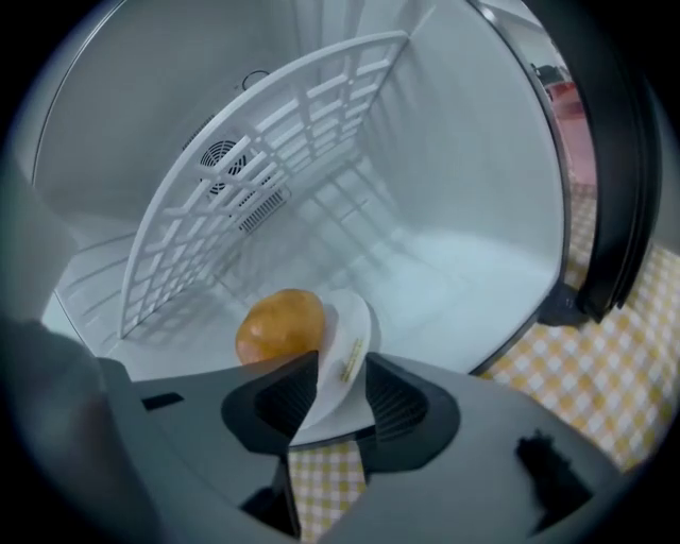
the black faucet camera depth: No black faucet in this image.
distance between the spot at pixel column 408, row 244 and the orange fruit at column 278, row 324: 18.6 centimeters.
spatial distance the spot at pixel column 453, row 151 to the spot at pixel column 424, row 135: 2.7 centimeters.
